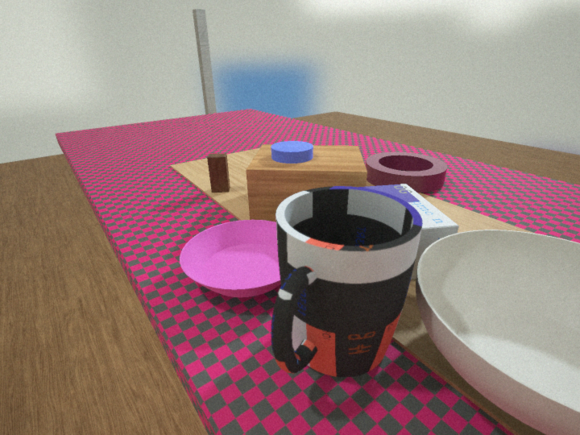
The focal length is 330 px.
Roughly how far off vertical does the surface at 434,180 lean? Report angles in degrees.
0

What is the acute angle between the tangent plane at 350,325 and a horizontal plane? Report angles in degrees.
86

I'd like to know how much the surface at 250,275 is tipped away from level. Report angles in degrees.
0

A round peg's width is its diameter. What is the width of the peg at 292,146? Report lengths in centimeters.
4.8

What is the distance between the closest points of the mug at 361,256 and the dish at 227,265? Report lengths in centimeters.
1.4

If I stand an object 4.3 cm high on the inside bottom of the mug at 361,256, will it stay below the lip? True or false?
True

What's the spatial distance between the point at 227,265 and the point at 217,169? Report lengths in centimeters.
18.3

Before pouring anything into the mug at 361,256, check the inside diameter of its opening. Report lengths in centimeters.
6.9

